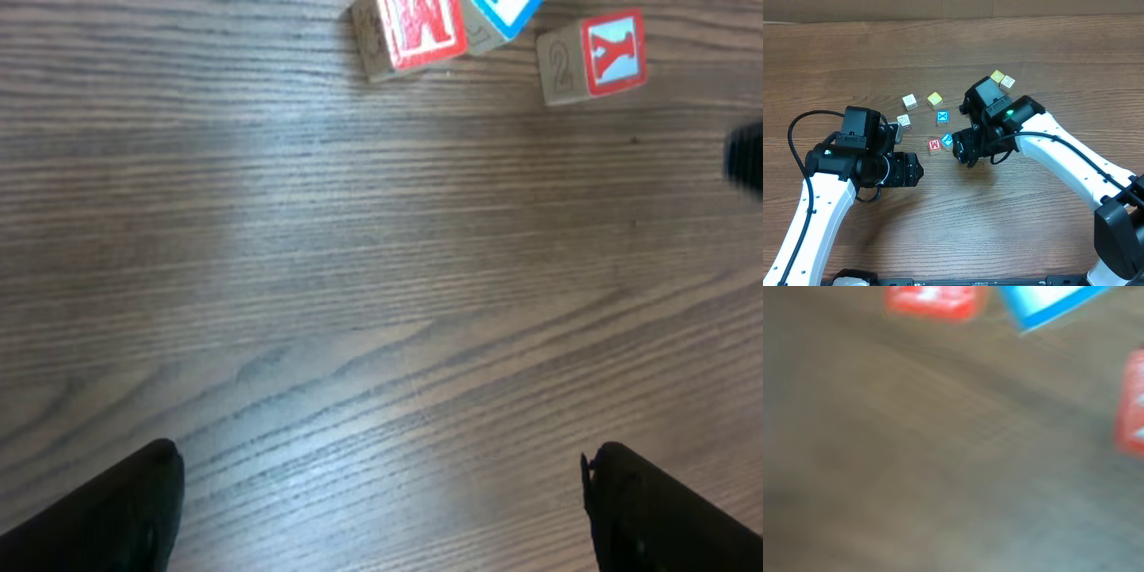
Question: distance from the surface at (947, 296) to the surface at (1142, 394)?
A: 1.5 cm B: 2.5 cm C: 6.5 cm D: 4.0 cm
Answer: C

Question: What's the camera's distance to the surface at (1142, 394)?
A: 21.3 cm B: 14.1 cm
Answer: B

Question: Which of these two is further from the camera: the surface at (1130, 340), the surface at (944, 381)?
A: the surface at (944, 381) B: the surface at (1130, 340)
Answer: A

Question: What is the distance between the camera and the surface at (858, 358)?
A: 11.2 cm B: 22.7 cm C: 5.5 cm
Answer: B

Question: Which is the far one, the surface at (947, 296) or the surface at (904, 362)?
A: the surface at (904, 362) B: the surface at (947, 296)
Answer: A

